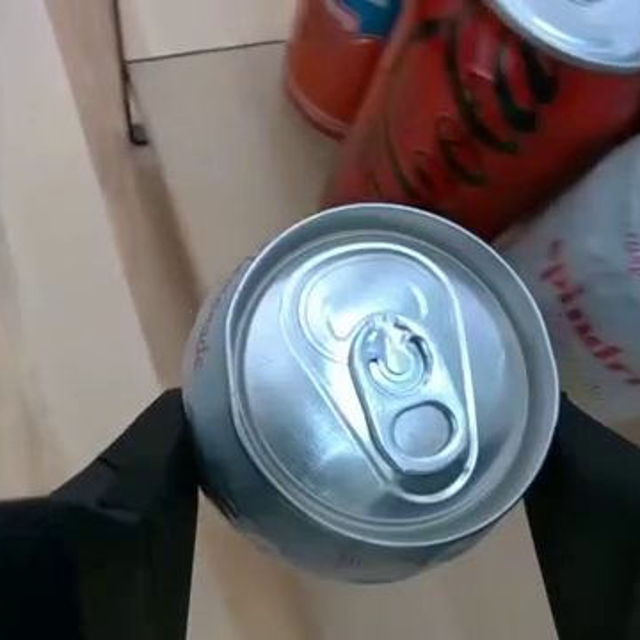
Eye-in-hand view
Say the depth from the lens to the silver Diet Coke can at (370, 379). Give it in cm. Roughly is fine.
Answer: 8cm
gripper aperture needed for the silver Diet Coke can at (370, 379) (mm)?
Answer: 59mm
